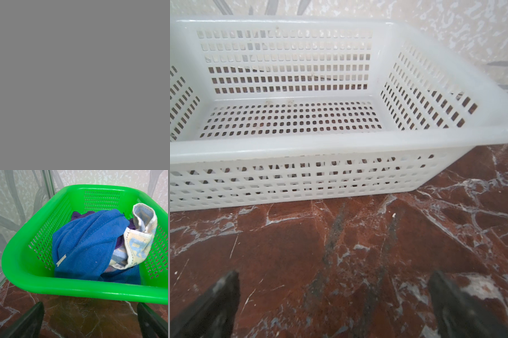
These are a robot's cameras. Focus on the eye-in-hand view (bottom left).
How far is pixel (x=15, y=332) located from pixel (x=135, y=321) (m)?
~0.166 m

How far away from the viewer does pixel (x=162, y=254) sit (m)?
~0.163 m

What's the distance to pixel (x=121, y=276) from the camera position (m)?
~0.178 m

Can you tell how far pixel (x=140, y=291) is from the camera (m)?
~0.085 m

